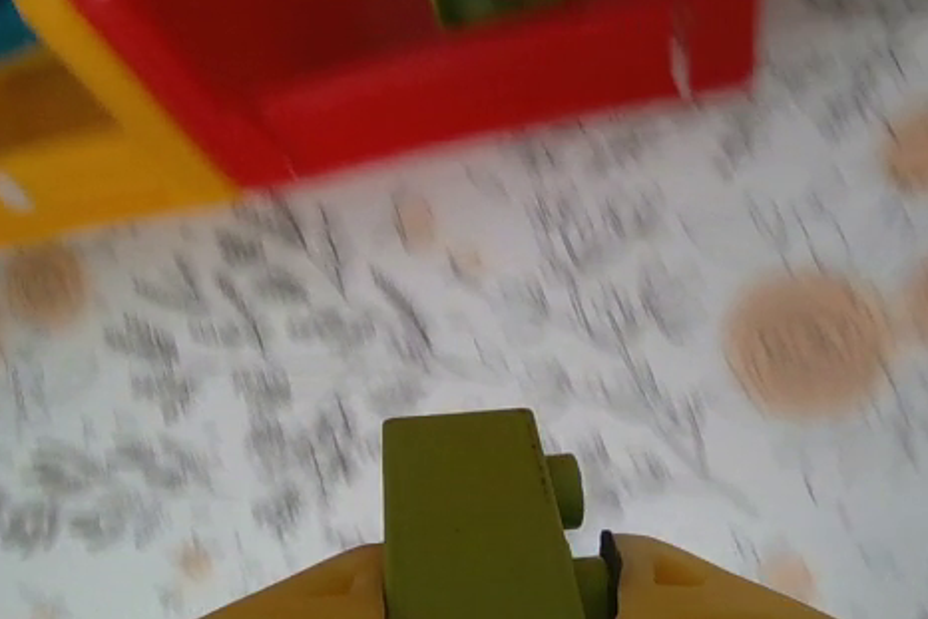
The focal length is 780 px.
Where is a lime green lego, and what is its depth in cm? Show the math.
Pixel: (466, 508)
Edge pixels: (385, 593), (606, 585)
Apparent span = √((606 − 385)² + (593 − 585)²) = 221 px
Actual span ≈ 2.2 cm
Depth = focal length × actual span / apparent span = 780 × 2.2 / 221 = 7.8 cm
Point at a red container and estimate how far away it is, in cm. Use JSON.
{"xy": [445, 110], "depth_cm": 16.6}
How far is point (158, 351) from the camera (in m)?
0.23
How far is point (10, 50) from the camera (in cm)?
20.9
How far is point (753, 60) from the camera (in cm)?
15.7
